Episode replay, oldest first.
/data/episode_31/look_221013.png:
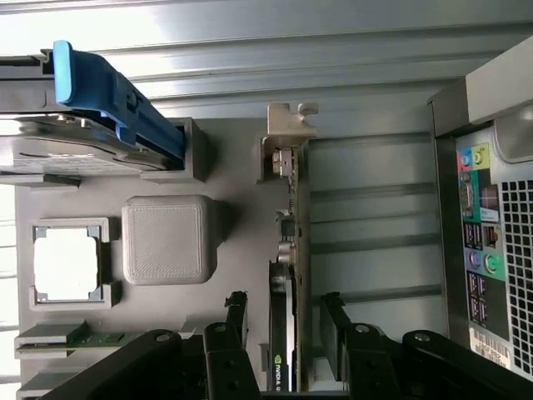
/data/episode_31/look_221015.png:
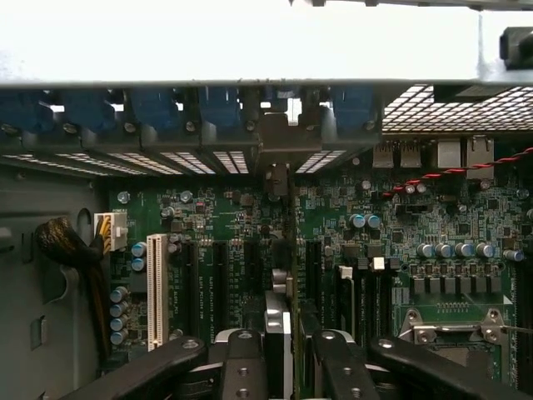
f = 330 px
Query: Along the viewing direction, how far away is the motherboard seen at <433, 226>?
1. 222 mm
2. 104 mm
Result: 1.
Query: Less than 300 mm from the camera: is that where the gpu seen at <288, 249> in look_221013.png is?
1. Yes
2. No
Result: 1.
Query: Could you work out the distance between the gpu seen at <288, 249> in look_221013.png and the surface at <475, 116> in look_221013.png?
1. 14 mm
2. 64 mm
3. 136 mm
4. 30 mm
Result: 3.
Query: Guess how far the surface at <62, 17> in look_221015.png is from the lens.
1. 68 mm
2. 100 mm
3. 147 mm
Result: 1.
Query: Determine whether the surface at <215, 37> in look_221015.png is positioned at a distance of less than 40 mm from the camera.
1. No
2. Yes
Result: 1.
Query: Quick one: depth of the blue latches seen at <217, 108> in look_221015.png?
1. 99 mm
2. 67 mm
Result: 1.
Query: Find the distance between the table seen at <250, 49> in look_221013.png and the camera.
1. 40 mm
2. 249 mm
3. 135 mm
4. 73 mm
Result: 2.
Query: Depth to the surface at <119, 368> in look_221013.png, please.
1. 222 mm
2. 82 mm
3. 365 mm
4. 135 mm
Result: 2.
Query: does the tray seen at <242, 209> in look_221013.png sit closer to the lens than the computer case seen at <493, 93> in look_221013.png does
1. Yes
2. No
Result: 2.
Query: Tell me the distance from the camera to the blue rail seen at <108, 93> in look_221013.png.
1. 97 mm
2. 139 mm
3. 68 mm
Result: 1.
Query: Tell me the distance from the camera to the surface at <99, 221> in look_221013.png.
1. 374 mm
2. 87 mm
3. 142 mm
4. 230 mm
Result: 4.
